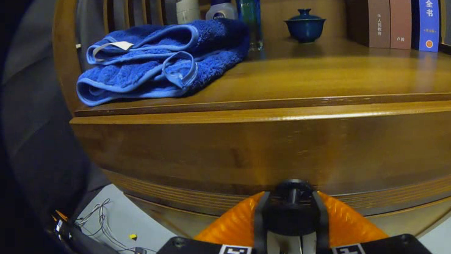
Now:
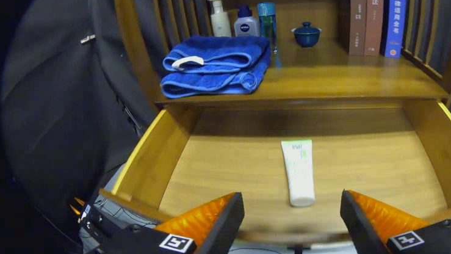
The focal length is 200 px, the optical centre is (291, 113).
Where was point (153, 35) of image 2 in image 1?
hidden
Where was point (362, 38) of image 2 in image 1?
[387, 22]
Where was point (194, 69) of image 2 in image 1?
[114, 59]
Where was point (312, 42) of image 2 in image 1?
[314, 34]
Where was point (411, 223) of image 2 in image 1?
on the gripper
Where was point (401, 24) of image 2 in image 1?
[434, 6]
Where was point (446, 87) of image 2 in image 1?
out of view
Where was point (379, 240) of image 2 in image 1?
on the gripper
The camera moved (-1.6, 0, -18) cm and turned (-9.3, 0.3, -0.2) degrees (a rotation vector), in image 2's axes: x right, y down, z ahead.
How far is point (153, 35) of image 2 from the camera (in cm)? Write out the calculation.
Same point in image 1: hidden, so can't triangulate
Depth ~ 81.0 cm
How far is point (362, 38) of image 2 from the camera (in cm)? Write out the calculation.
Same point in image 1: (387, 22)
Lens distortion: too large to triangulate
Depth ~ 39.8 cm
